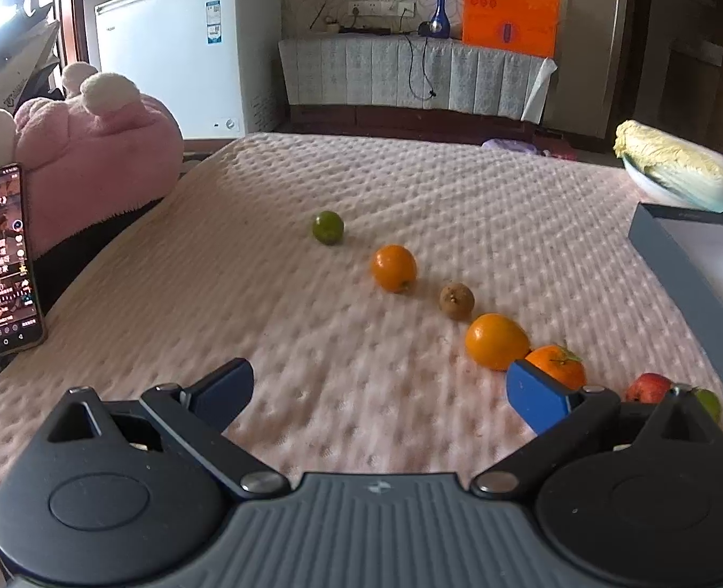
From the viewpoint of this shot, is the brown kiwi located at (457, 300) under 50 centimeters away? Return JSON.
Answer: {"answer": true}
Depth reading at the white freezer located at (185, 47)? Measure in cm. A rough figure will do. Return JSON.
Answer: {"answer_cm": 137}
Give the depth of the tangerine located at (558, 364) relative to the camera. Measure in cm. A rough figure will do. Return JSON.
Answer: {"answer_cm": 19}
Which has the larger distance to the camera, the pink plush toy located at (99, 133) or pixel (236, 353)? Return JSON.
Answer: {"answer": "pink plush toy located at (99, 133)"}
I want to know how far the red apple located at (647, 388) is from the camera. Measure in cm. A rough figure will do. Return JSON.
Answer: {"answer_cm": 18}
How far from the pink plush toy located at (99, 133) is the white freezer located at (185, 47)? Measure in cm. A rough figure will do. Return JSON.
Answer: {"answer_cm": 150}
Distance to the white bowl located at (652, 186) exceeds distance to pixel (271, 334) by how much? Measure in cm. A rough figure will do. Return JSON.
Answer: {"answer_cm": 13}
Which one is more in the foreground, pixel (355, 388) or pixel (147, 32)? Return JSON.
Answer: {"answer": "pixel (355, 388)"}
